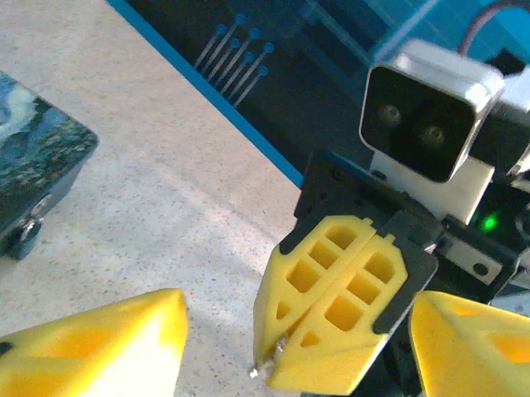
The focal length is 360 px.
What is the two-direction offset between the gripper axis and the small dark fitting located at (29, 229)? Move the gripper 0.21 m to the left and 0.09 m down.
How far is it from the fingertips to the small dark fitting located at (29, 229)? 0.27 m, roughly.
